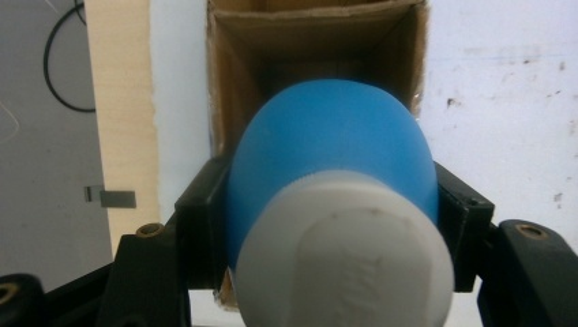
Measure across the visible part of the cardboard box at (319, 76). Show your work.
Physical span: about 9.9 cm
Edges: (209, 76), (421, 76)
Span in pixels = 421 - 209 = 212 px
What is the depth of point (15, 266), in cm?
112.5
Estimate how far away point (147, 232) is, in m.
0.07
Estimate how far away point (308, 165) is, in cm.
7.2
